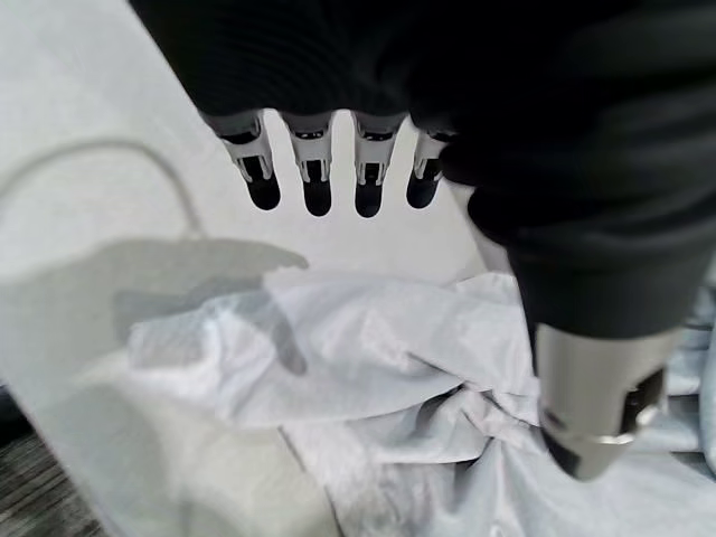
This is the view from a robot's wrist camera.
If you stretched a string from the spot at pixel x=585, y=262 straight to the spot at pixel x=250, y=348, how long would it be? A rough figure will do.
18 centimetres
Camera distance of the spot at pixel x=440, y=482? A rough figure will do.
25 centimetres
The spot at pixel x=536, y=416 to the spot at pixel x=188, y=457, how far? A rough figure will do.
28 centimetres
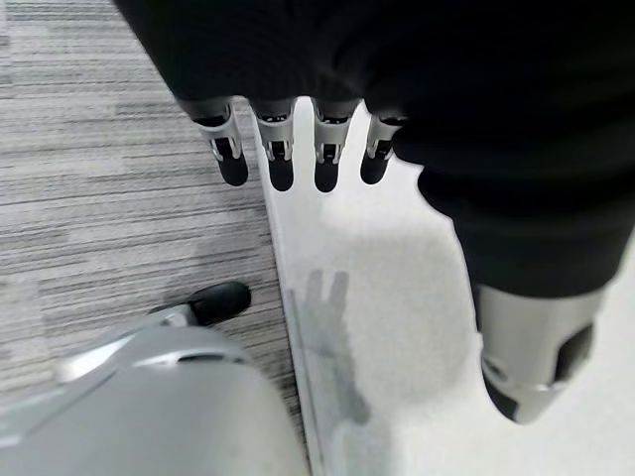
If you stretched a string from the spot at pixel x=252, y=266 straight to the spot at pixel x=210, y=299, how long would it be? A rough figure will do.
10 centimetres
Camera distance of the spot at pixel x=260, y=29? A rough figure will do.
6 centimetres
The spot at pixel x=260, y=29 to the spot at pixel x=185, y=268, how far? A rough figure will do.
56 centimetres
